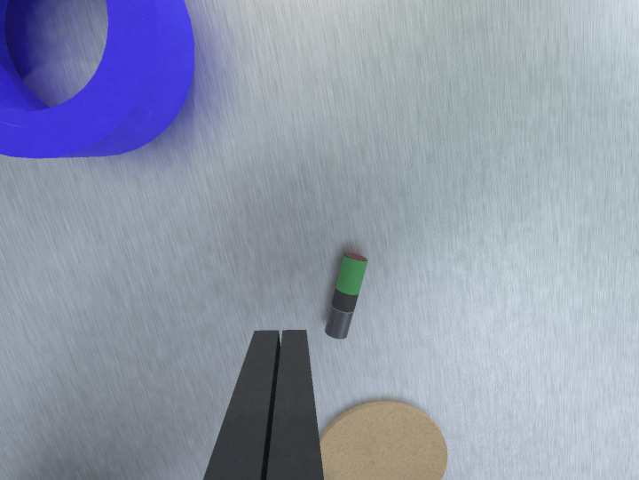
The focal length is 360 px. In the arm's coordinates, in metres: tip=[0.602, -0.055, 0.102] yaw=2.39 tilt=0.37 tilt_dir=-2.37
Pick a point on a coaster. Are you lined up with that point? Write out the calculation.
Coaster: pixel (383, 444)
Spot straight below the gripper: (295, 243)
Offset right in the image ~ 0.056 m
Offset up in the image ~ -0.142 m
Image right, in the arm's axes = (cos(yaw), sin(yaw)) = (cos(2.39), sin(2.39)) = (-0.731, 0.683)
Image up, in the arm's axes = (-sin(yaw), cos(yaw)) = (-0.683, -0.731)
Move = offset right * image right + offset up * image up = 0.056 * (-0.731, 0.683) + (-0.142) * (-0.683, -0.731) = (0.056, 0.142) m
Goal = tip + move = (0.602, -0.055) + (0.056, 0.142) = (0.658, 0.087) m
Distance to move = sqrt(0.056**2 + 0.142**2) = 0.153 m
Lined up (within 0.02 m)? 0.153 >= 0.02, so no
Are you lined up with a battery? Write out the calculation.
Battery: pixel (345, 295)
Spot straight below the gripper: (295, 243)
Offset right in the image ~ 0.028 m
Offset up in the image ~ -0.027 m
Image right, in the arm's axes = (cos(yaw), sin(yaw)) = (cos(2.39), sin(2.39)) = (-0.731, 0.683)
Image up, in the arm's axes = (-sin(yaw), cos(yaw)) = (-0.683, -0.731)
Move = offset right * image right + offset up * image up = 0.028 * (-0.731, 0.683) + (-0.027) * (-0.683, -0.731) = (-0.002, 0.039) m
Goal = tip + move = (0.602, -0.055) + (-0.002, 0.039) = (0.600, -0.016) m
Distance to move = sqrt((-0.002)**2 + 0.039**2) = 0.039 m
Lined up (within 0.02 m)? 0.039 >= 0.02, so no
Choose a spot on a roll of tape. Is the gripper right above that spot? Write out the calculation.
Roll of tape: pixel (116, 93)
Spot straight below the gripper: (295, 243)
Offset right in the image ~ -0.069 m
Offset up in the image ~ 0.077 m
Image right, in the arm's axes = (cos(yaw), sin(yaw)) = (cos(2.39), sin(2.39)) = (-0.731, 0.683)
Image up, in the arm's axes = (-sin(yaw), cos(yaw)) = (-0.683, -0.731)
Move = offset right * image right + offset up * image up = -0.069 * (-0.731, 0.683) + 0.077 * (-0.683, -0.731) = (-0.002, -0.103) m
Goal = tip + move = (0.602, -0.055) + (-0.002, -0.103) = (0.600, -0.158) m
Distance to move = sqrt((-0.002)**2 + (-0.103)**2) = 0.103 m
Lined up (within 0.02 m)? 0.103 >= 0.02, so no
